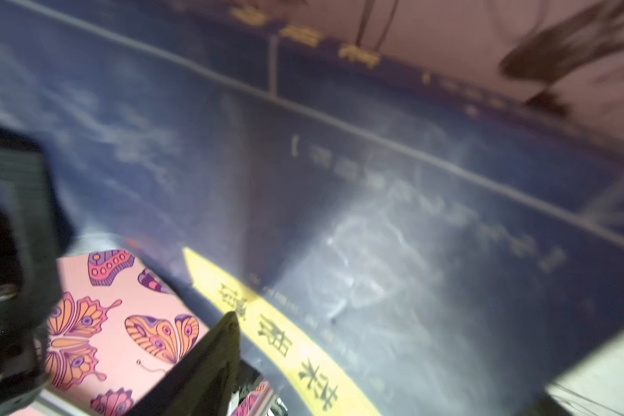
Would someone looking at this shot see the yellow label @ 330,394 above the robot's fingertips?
no

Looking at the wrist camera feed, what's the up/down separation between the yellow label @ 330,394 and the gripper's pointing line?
2.3cm down

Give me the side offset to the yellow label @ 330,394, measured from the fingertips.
0.4cm to the left

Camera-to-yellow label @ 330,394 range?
9.7cm

